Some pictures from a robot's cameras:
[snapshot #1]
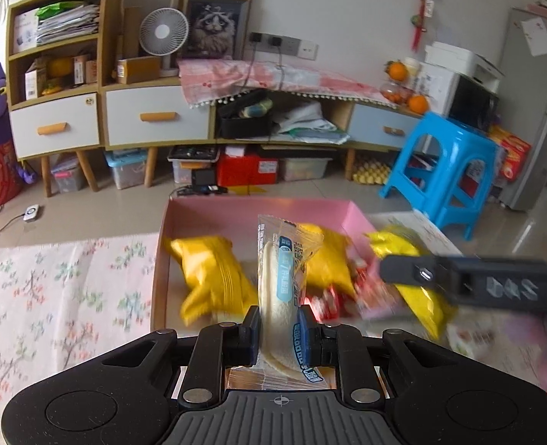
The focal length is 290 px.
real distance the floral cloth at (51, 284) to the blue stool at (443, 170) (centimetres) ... 113.2
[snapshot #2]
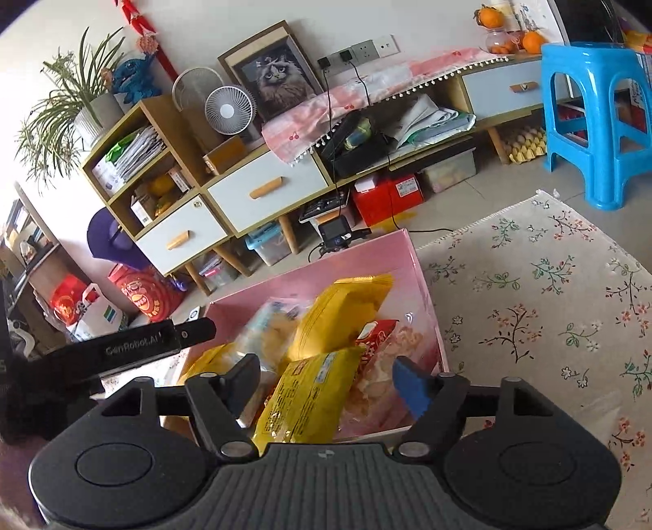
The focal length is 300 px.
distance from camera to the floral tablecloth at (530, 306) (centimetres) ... 20.7
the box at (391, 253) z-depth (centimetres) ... 30.1
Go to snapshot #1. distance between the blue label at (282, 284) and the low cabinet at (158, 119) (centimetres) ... 89.9
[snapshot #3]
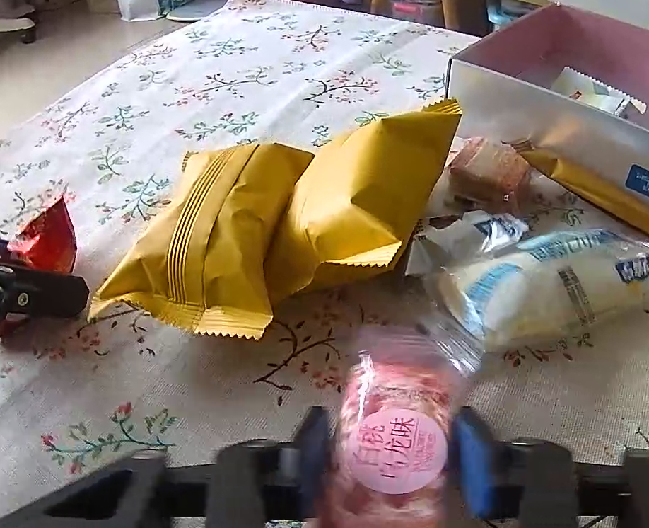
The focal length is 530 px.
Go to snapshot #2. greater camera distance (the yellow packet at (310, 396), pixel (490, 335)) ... pixel (490, 335)
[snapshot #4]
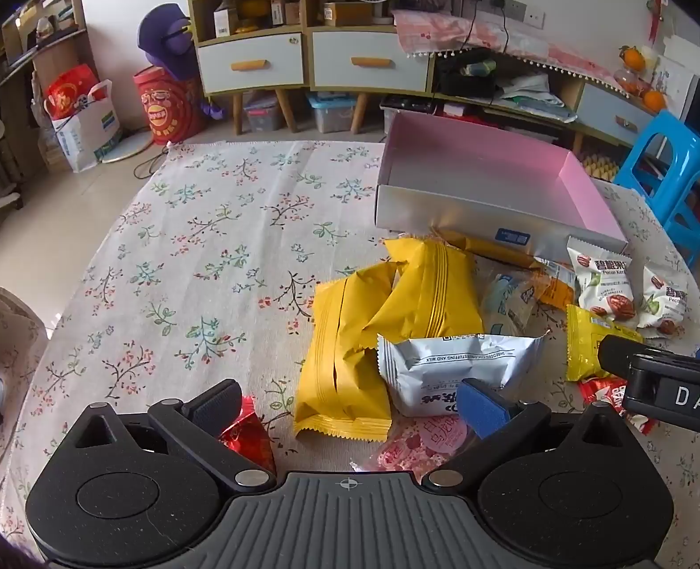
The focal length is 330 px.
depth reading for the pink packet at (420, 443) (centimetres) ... 15.4
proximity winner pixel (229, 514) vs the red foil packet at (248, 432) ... pixel (229, 514)
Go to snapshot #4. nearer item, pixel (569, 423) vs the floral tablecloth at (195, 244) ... pixel (569, 423)
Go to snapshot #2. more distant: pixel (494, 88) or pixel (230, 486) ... pixel (494, 88)
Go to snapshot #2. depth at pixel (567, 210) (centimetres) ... 24.7
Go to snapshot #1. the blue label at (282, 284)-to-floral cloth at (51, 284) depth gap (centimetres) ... 10.8
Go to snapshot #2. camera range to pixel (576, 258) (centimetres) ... 20.9
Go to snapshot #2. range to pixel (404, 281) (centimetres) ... 29.5
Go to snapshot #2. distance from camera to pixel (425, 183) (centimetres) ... 99.0
